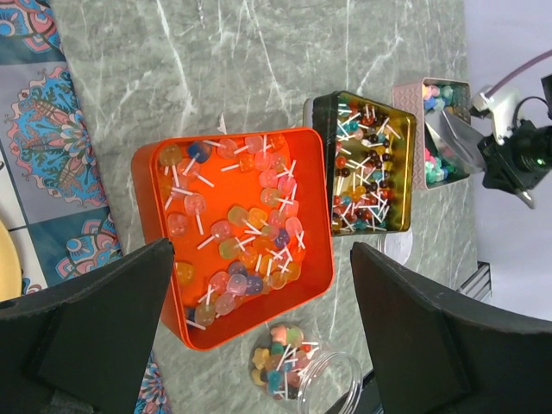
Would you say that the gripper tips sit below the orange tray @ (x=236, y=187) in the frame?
Yes.

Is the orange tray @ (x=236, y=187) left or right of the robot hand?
Left.

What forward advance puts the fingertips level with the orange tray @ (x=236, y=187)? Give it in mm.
167 mm.

